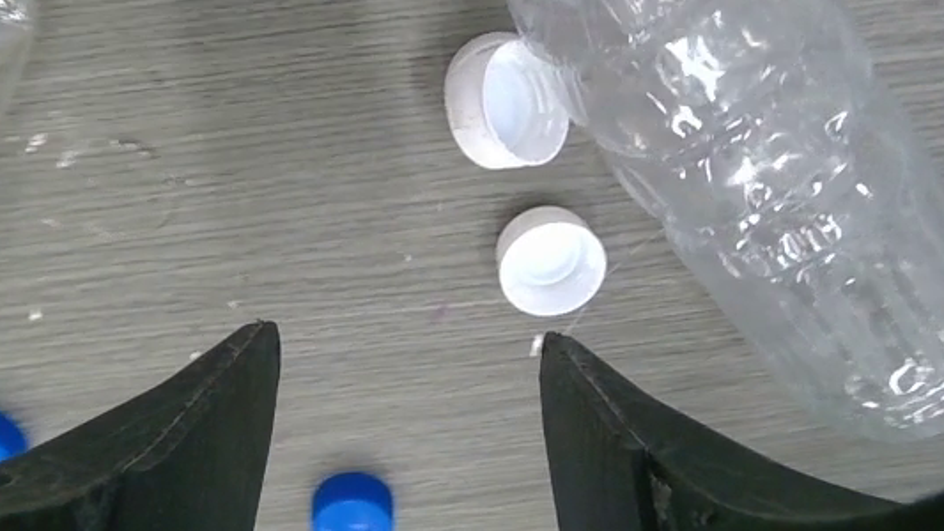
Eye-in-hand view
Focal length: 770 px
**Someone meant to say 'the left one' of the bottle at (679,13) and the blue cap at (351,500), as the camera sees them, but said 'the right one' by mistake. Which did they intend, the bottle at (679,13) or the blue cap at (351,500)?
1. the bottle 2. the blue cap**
2.

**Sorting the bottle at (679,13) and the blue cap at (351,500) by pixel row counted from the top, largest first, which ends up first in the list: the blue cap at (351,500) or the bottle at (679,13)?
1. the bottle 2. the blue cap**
2.

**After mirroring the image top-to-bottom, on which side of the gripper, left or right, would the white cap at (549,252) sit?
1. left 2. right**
2.

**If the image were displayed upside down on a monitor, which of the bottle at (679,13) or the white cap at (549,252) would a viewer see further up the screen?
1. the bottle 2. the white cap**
2.

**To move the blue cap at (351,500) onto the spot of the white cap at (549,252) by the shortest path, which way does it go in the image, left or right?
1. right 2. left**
1.

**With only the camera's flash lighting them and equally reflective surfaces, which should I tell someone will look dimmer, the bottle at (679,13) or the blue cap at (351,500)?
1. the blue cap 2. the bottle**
1.

